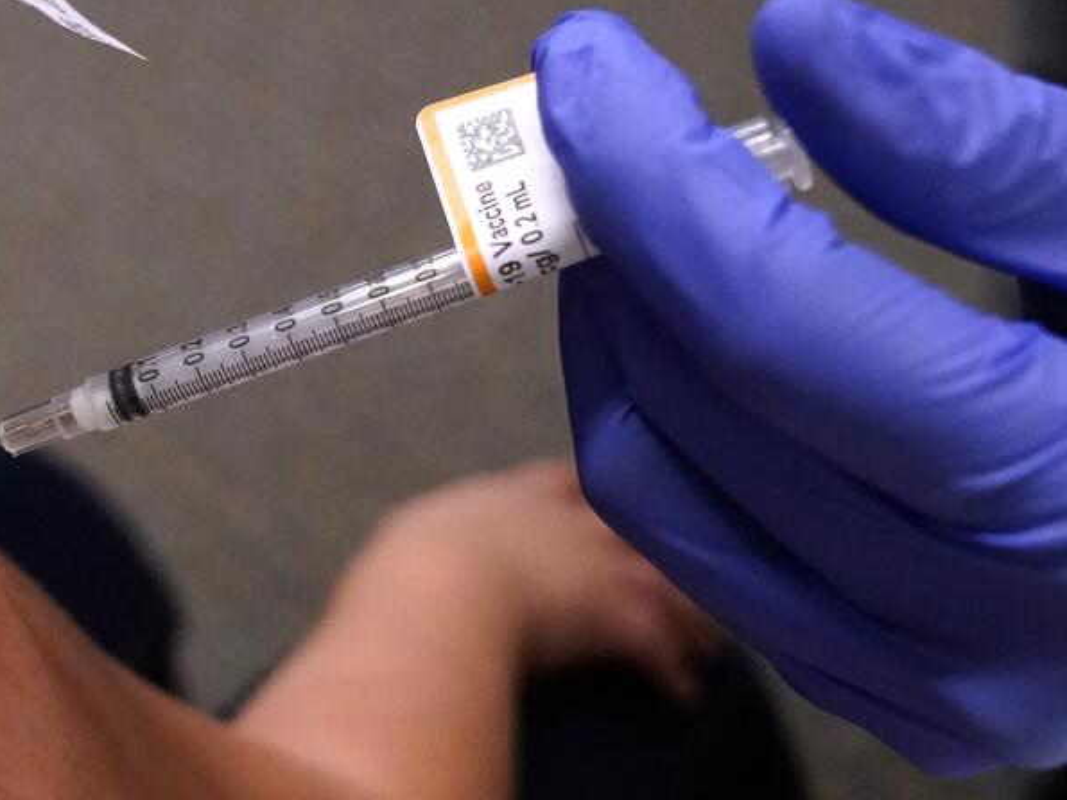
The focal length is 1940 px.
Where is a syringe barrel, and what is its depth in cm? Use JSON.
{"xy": [309, 325], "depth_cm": 25.4}
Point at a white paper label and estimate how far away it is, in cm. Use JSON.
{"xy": [501, 187], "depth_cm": 22.5}
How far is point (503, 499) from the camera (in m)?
0.33
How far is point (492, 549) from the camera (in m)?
0.33
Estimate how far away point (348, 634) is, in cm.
31.2
